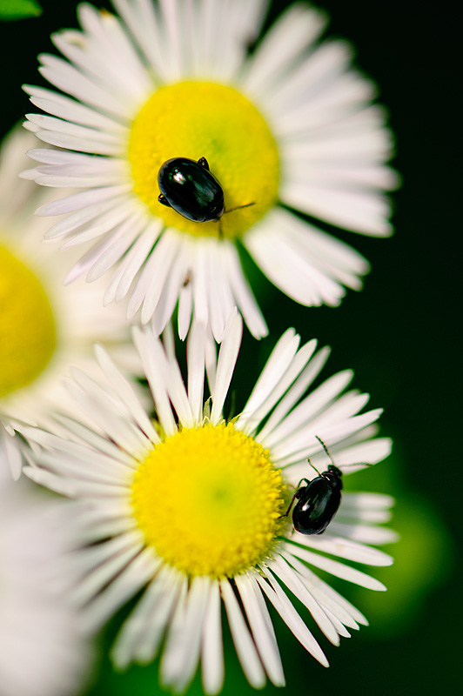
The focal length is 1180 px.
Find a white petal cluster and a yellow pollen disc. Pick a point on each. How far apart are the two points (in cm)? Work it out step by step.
White petal cluster: pixel (201, 596), depth ≈ 5.5 cm
Yellow pollen disc: pixel (212, 141), depth ≈ 5.9 cm
Gap in the image plane ≈ 2.2 cm
Depth gap = 5.9 − 5.5 = 0.4 cm
Straight-line distance = √(gap in the image plane² + depth gap²) = √(2.2² + 0.4²) = 2.2 cm
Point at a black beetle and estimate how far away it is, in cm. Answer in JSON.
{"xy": [317, 499], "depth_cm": 5.6}
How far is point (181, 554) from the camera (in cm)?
5.4
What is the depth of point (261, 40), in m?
0.068
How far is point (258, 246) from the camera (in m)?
0.063
